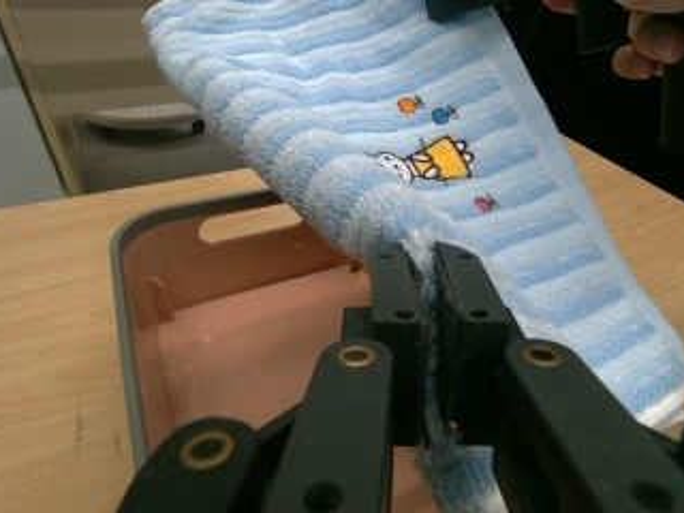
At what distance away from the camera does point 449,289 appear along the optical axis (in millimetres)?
88

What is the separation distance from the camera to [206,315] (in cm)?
36.4

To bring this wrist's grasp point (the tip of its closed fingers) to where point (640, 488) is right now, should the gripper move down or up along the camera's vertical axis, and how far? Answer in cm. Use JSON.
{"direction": "down", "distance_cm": 1.7}

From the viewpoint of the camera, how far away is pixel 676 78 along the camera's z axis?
0.20 m

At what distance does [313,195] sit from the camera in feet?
0.47

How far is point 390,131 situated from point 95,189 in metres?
1.59

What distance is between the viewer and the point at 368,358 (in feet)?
0.23

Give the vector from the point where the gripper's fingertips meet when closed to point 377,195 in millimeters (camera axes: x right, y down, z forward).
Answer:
(-7, -24, 16)

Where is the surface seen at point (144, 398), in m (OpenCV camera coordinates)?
(-0.091, 0.066, 0.220)

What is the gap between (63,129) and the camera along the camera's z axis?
144.2cm

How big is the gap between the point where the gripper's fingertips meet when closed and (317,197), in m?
0.04

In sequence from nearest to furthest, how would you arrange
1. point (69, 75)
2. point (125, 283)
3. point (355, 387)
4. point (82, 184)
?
1. point (355, 387)
2. point (125, 283)
3. point (69, 75)
4. point (82, 184)

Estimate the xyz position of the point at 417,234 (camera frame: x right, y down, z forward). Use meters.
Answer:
(0.020, -0.006, 0.121)

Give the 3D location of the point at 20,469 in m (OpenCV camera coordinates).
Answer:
(-0.181, 0.120, 0.273)

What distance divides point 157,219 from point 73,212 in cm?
20.2

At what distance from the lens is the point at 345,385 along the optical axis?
0.06 m

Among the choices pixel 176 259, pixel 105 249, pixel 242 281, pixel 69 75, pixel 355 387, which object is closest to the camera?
pixel 355 387

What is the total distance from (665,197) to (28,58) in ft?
4.53

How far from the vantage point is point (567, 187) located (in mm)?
189

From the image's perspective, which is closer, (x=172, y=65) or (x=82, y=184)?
(x=172, y=65)

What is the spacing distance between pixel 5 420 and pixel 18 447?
2.4 centimetres

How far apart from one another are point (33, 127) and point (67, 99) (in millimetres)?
110

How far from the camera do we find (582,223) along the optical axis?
184 millimetres

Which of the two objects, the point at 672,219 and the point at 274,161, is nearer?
the point at 274,161

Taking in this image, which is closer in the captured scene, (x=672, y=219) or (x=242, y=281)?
(x=242, y=281)

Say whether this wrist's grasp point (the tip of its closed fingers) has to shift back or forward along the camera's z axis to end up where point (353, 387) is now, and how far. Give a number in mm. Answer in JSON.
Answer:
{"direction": "back", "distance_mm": 50}

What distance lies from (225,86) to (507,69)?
0.12m
